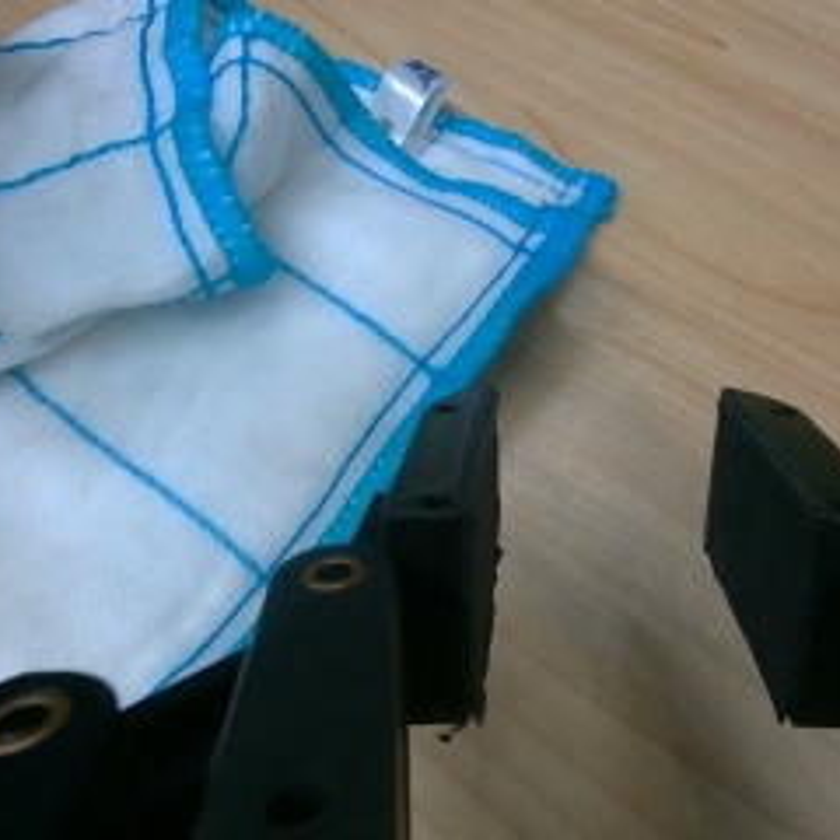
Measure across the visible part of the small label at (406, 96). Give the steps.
Real size ≈ 1.7 cm
Opposite edges: (384, 74), (436, 126)
Size in the image = √((436 - 384)² + (126 - 74)²) = 74 px
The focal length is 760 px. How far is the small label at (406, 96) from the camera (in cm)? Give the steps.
Depth = focal length · real size / size in the image = 760 · 1.7 / 74 = 17.5 cm
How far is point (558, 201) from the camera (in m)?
0.18
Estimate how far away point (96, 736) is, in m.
0.05
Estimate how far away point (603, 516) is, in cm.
14.6
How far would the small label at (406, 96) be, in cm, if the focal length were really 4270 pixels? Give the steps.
Depth = focal length · real size / size in the image = 4270 · 1.7 / 74 = 98.1 cm
